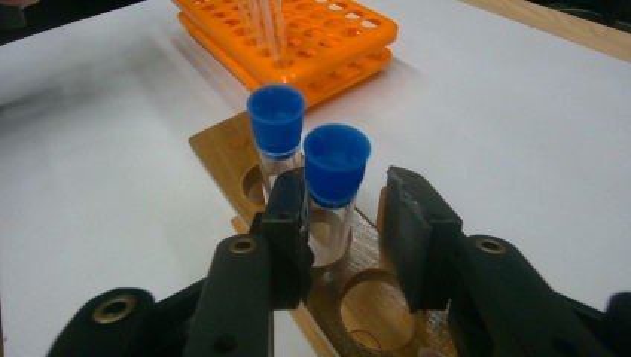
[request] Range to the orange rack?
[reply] Its depth is about 267 mm.
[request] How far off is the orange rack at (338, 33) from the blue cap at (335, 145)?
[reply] Straight line: 228 mm.
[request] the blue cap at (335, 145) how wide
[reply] I'd put it at 12 mm.
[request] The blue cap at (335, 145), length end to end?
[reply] My estimate is 18 mm.
